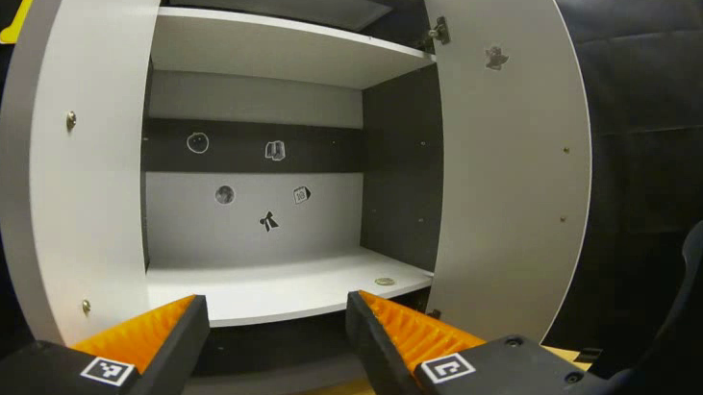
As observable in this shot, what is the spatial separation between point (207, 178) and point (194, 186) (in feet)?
0.11

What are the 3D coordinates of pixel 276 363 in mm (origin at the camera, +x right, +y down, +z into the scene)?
(-112, 355, 483)

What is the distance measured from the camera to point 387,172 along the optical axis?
2.221 ft

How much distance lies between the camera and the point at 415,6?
51.8cm

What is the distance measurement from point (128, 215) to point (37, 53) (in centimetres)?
22.0

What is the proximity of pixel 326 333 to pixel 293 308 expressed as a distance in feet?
0.76

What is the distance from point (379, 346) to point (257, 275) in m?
0.49

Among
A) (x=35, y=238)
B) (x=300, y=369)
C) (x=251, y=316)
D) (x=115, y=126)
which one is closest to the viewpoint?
(x=35, y=238)

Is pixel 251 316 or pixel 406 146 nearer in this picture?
pixel 251 316

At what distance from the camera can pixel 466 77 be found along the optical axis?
1.518ft

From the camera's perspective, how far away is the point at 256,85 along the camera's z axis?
0.59 meters

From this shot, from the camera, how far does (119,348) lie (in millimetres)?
79

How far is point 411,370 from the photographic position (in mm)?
90

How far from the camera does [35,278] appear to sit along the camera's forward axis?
59 millimetres

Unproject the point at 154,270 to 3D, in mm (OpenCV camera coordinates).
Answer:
(-357, 174, 481)

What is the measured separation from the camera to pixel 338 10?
1.873 feet

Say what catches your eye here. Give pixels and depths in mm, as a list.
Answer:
- cabinet [286, 287]: 510 mm
